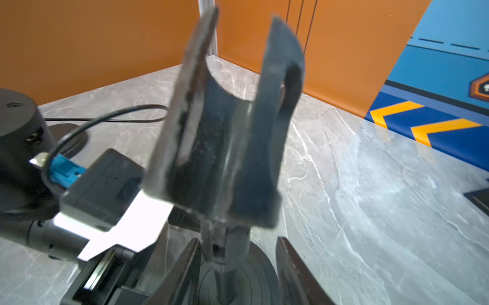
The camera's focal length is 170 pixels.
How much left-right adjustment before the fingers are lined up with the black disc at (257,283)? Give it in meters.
right 0.018 metres
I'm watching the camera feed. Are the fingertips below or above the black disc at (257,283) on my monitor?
above
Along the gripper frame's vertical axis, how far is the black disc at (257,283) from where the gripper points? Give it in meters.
down 0.107 metres
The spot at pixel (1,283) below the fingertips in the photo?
yes
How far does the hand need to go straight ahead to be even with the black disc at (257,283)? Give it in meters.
approx. 0.038 metres
